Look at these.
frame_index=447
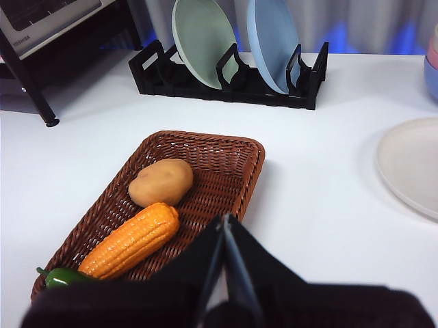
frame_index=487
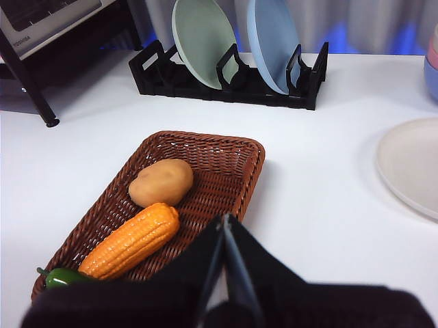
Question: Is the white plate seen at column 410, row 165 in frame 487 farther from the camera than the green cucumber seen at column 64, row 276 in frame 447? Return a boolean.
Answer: true

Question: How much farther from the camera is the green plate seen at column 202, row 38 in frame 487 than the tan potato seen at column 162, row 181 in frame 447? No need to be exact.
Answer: 24 cm

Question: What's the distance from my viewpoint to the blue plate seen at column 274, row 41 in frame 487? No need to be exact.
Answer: about 59 cm

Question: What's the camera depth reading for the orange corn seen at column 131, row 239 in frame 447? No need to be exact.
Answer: about 36 cm

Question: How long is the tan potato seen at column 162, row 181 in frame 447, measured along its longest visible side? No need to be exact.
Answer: about 8 cm

